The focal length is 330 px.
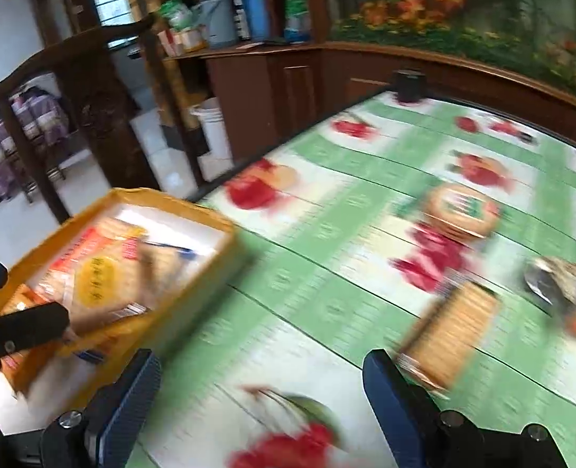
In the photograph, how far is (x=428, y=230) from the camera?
28.3 centimetres

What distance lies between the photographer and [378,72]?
46.24 inches

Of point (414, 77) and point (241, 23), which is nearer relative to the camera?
point (414, 77)

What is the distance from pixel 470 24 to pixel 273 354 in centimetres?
130.4

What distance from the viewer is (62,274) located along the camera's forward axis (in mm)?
242

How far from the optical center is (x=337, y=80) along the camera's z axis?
1.315 meters

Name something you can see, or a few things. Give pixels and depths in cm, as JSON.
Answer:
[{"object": "long cracker sleeve", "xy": [449, 331], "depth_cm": 18.4}, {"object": "wooden chair", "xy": [108, 123], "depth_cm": 57.9}, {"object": "round biscuit pack", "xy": [460, 211], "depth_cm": 27.3}]

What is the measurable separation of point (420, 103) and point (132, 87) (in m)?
3.994

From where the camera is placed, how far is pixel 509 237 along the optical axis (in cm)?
26.4

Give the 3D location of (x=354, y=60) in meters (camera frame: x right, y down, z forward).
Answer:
(0.285, -0.725, 1.204)

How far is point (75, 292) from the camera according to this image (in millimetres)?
200

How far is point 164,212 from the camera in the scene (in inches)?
11.30

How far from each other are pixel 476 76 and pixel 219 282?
1.179 meters

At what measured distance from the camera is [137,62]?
346.4 cm

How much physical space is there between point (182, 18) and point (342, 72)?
0.963m

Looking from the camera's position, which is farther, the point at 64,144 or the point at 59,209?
the point at 64,144

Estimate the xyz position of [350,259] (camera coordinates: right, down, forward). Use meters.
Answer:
(0.051, 0.021, 0.266)

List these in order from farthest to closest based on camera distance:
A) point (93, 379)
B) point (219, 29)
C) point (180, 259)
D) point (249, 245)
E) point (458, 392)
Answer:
1. point (219, 29)
2. point (249, 245)
3. point (180, 259)
4. point (458, 392)
5. point (93, 379)
